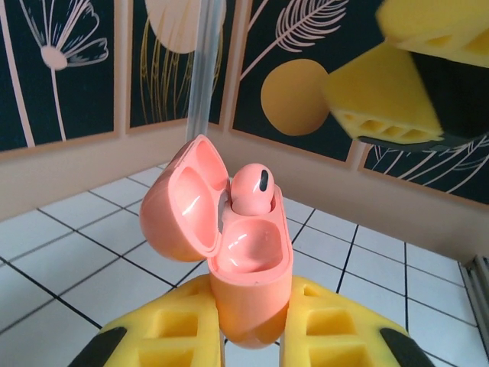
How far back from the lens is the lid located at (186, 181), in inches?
around 3.1 in

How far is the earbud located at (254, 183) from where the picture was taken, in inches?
around 3.8 in

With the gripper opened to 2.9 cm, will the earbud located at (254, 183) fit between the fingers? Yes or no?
yes

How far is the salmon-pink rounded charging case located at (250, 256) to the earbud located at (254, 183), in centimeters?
around 2.6 cm

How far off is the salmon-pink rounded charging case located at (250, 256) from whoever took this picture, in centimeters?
around 8.0 cm

